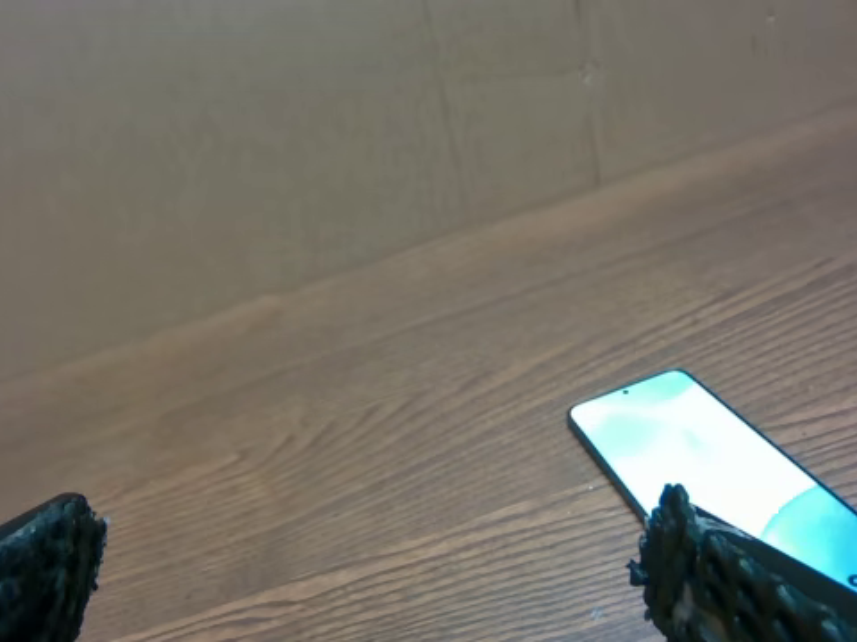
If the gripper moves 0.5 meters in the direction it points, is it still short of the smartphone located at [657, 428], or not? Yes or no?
no

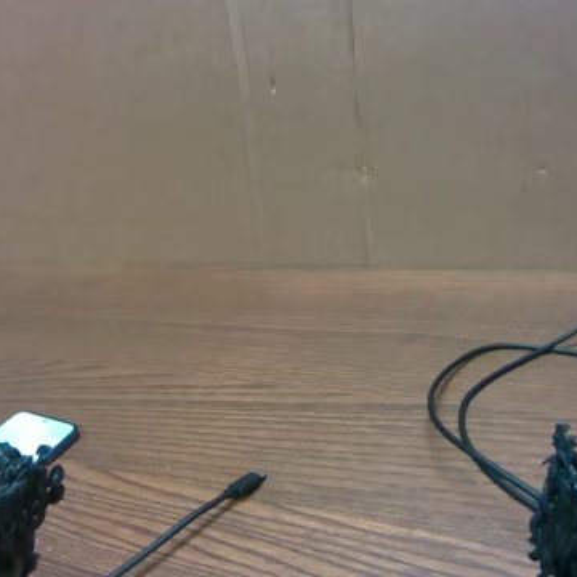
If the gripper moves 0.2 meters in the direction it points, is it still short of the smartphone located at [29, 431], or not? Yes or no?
yes

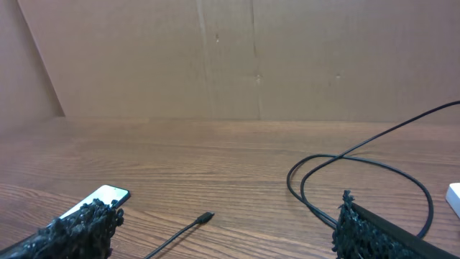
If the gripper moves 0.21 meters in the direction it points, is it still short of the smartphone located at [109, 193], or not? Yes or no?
yes

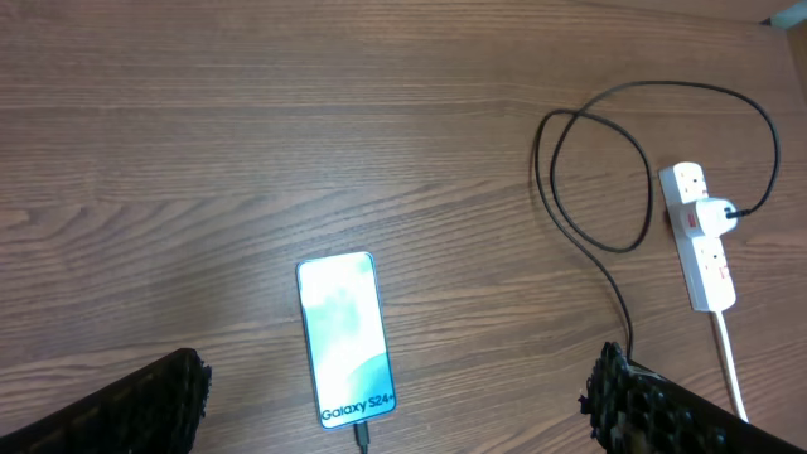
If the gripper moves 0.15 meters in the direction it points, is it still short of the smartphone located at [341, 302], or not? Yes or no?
yes

